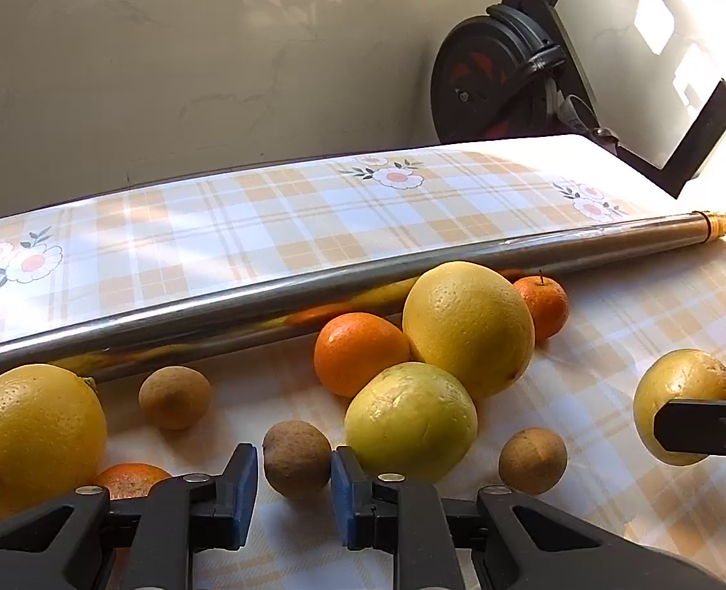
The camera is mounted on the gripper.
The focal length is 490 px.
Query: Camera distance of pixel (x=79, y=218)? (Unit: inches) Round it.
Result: About 12 inches
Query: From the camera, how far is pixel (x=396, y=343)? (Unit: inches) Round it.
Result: About 8 inches
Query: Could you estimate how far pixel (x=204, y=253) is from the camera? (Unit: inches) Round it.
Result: About 11 inches
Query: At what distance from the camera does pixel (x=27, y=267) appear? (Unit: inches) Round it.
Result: About 10 inches
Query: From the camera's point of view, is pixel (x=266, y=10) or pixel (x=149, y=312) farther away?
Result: Pixel (x=266, y=10)
